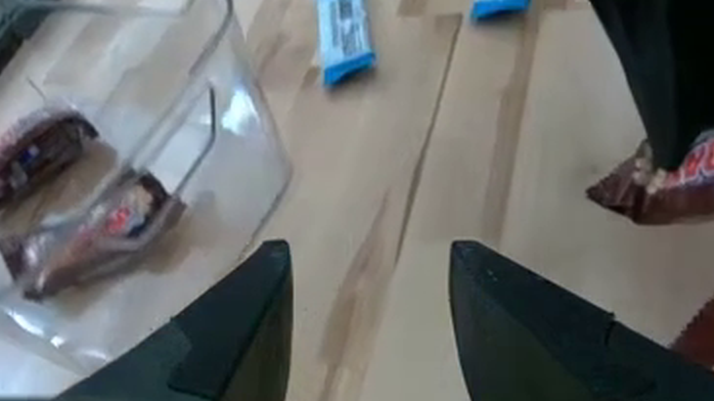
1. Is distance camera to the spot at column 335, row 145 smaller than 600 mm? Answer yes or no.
Yes.
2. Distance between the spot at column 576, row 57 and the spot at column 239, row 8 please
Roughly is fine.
235 mm
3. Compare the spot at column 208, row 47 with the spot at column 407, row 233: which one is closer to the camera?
The spot at column 208, row 47 is closest.
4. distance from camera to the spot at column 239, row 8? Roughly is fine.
The camera is 442 mm from the spot at column 239, row 8.
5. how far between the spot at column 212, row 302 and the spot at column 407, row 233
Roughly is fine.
My estimate is 221 mm.
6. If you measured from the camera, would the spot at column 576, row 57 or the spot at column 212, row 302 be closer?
The spot at column 212, row 302 is closer.
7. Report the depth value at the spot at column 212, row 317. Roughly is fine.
That's 76 mm.
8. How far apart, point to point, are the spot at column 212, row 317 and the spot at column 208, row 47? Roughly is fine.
That's roughly 186 mm.
